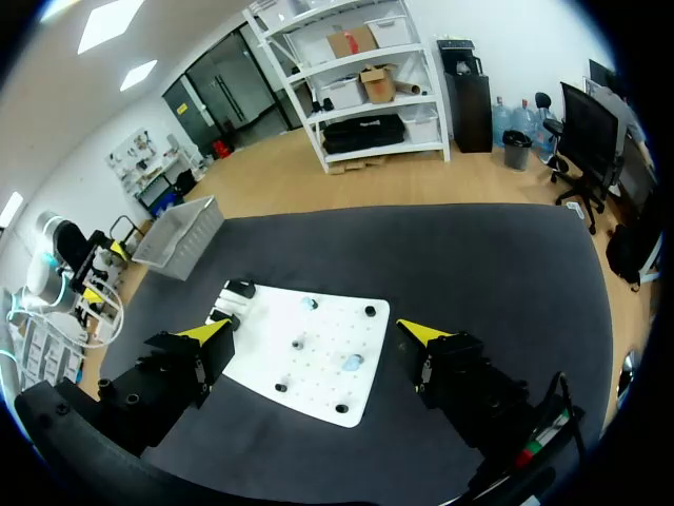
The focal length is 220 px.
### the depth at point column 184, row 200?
Depth: 3.41 metres.

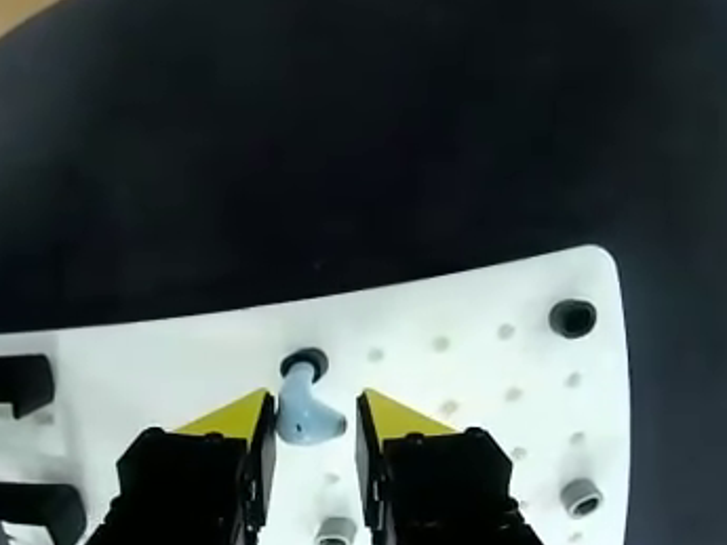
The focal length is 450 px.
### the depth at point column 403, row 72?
Depth: 0.14 metres.

